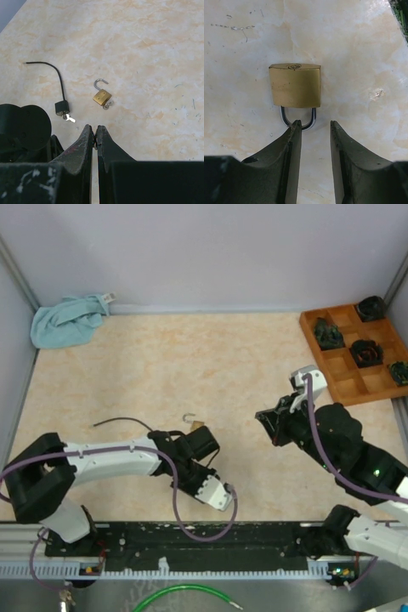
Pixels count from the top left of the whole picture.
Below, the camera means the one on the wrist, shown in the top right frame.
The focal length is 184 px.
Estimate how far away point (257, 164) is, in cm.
6.2
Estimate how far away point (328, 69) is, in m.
0.135
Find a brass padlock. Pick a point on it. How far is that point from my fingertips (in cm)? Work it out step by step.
Where the fingertips would meet: pixel (315, 126), depth ≈ 14.9 cm
Brass padlock: pixel (295, 85), depth ≈ 13.0 cm
Ahead = object depth - fingertip depth = 13.0 - 14.9 = -1.9 cm
Right of the fingertips ≈ -1.5 cm
Down from the fingertips ≈ -3.1 cm
Total distance = sqrt(ahead^2 + right^2 + down^2) = sqrt((-1.9)^2 + (-1.5)^2 + (-3.1)^2) = 3.9 cm
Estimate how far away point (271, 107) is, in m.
0.156
